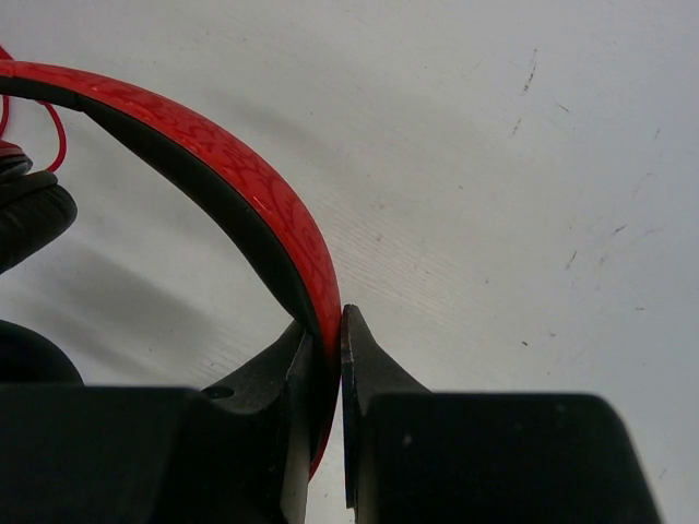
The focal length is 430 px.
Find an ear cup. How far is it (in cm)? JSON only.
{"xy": [35, 218], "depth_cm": 12.7}
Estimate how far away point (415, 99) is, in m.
0.30
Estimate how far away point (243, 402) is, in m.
0.07
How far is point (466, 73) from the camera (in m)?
0.30
